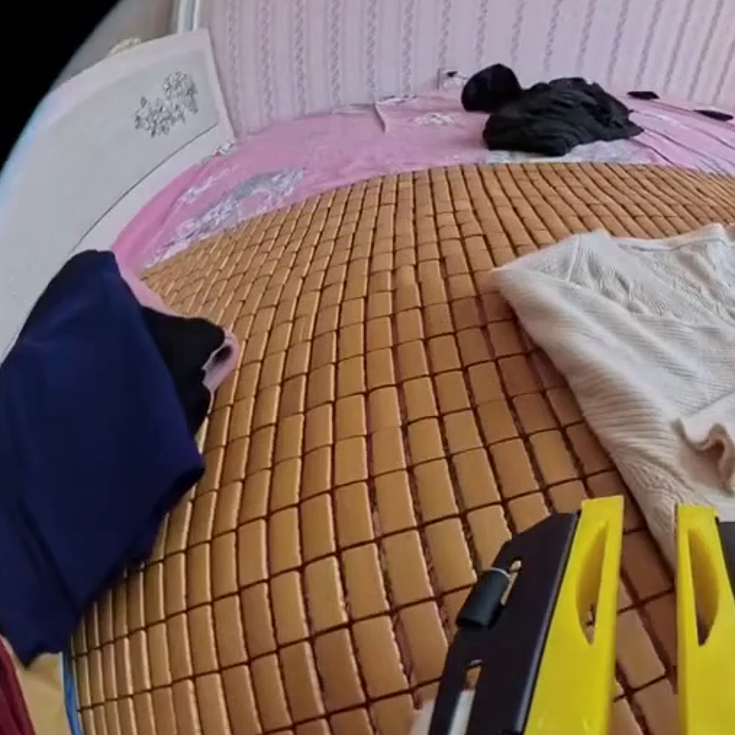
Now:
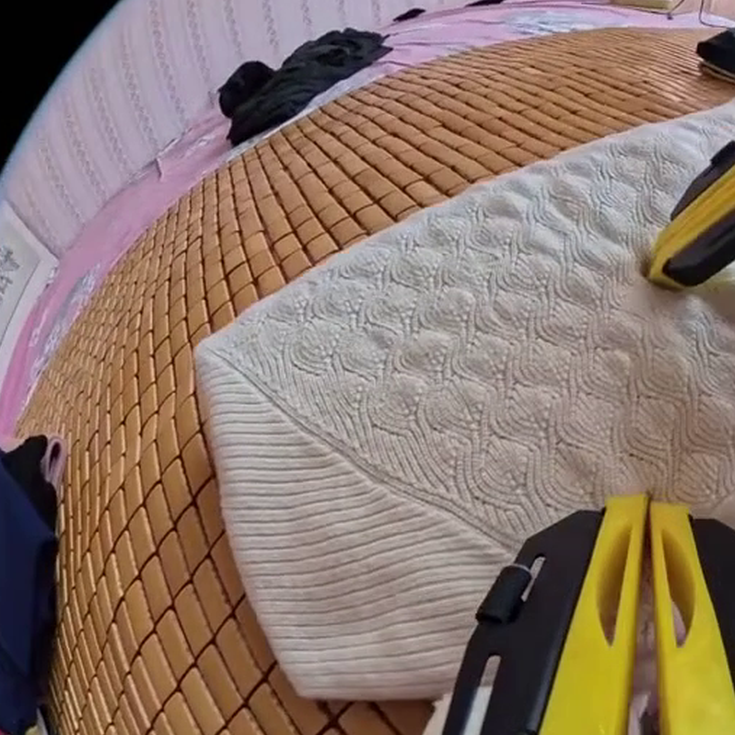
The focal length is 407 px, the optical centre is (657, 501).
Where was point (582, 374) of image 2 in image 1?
out of view
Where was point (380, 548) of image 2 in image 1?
out of view
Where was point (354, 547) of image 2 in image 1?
out of view
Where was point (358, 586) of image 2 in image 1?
out of view
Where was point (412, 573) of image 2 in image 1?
out of view
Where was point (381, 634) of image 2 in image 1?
out of view
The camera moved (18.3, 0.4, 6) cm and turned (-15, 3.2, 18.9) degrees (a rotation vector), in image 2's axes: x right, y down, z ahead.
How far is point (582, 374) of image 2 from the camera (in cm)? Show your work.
Match in image 1: out of view, so can't triangulate
Depth by eye ~ 17.6 cm
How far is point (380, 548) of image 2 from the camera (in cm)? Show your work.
Match in image 1: out of view, so can't triangulate
Depth by eye ~ 14.0 cm
